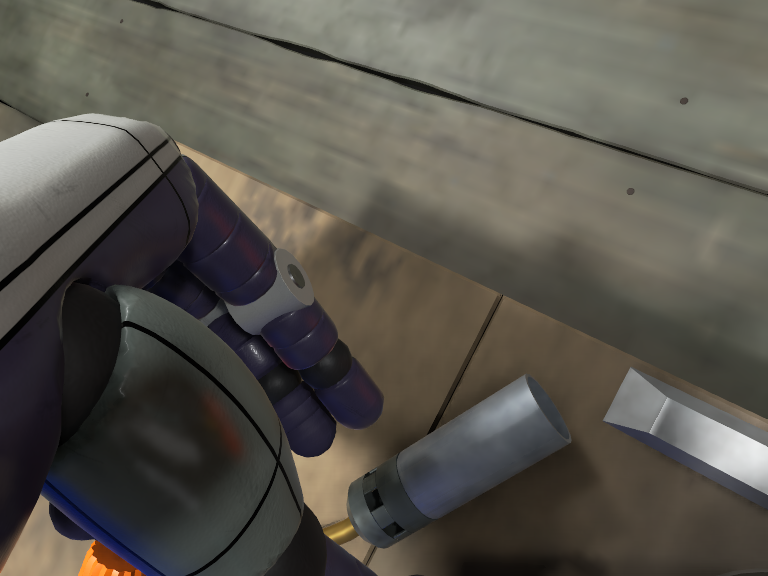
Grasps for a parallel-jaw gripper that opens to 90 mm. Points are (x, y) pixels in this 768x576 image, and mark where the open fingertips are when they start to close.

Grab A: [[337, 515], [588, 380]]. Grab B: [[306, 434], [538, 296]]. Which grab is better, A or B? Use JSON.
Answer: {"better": "A", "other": "misses"}

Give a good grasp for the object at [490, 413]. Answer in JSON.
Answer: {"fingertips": [[425, 399], [497, 537]]}

